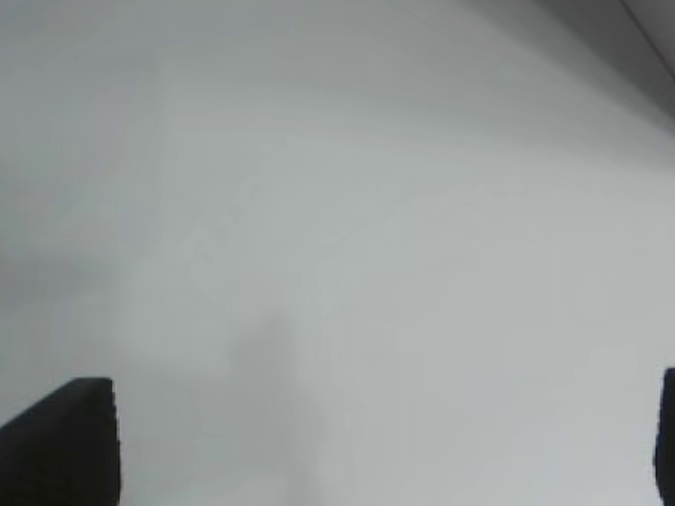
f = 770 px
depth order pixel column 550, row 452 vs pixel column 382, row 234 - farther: pixel column 382, row 234
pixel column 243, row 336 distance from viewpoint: 40.7 cm
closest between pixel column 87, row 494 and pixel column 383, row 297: pixel column 87, row 494
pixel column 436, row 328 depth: 39.7 cm
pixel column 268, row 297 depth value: 42.2 cm
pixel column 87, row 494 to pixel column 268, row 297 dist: 30.9 cm
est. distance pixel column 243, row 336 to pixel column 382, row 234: 9.9 cm
